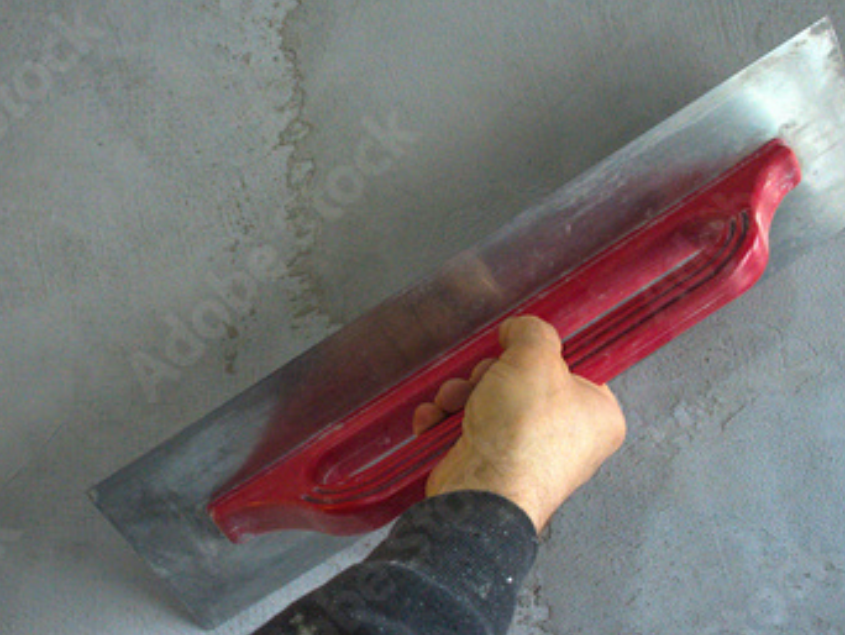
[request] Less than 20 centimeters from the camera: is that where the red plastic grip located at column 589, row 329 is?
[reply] nope
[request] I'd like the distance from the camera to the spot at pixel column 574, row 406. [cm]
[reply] 52.5 centimeters
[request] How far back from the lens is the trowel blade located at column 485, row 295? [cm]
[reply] 57.4 centimeters
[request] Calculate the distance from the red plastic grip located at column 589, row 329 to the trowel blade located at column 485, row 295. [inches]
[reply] 2.4 inches
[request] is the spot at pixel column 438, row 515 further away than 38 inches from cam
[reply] nope
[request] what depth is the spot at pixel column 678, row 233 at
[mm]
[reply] 558 millimeters
